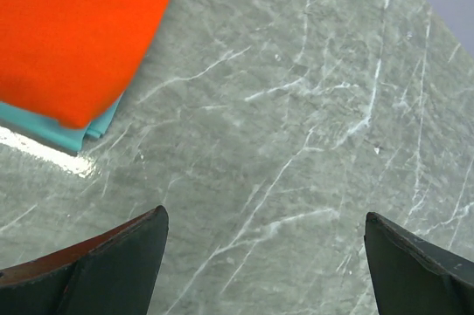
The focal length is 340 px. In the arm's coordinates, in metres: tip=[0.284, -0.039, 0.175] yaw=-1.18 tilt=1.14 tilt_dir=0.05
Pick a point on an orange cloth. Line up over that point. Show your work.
Orange cloth: at (79, 27)
Spot straight below the gripper: (155, 222)
Error right in the image ≈ -0.071 m
Error up in the image ≈ 0.125 m
Image right, in the arm's axes = (cos(yaw), sin(yaw)) = (cos(-1.18), sin(-1.18)) = (0.381, -0.925)
Image up, in the arm's axes = (-sin(yaw), cos(yaw)) = (0.925, 0.381)
Move = error right × image right + error up × image up = -0.071 × (0.381, -0.925) + 0.125 × (0.925, 0.381) = (0.089, 0.113) m
Goal = tip + move = (0.284, -0.039) + (0.089, 0.113) = (0.373, 0.074) m
Distance to move = √(0.089² + 0.113²) = 0.144 m
Lined up to begin with (within 0.02 m)? 0.144 ≥ 0.02, so no
